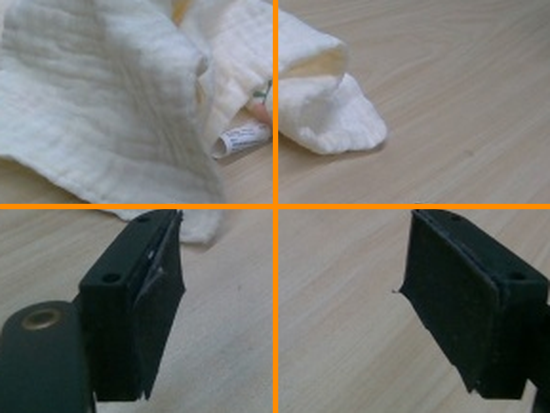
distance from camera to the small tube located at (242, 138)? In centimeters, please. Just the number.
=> 21.1
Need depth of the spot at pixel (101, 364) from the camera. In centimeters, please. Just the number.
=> 6.9
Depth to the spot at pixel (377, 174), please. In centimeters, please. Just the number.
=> 22.4
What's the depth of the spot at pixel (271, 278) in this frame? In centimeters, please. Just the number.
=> 16.9
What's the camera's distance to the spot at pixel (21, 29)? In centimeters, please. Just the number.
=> 17.4
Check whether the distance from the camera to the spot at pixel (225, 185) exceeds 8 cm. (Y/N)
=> Y
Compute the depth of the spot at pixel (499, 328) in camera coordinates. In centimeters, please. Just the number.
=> 6.9
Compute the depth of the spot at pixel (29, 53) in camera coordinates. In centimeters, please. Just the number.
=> 17.6
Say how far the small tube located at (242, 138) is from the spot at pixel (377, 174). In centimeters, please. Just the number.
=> 7.5
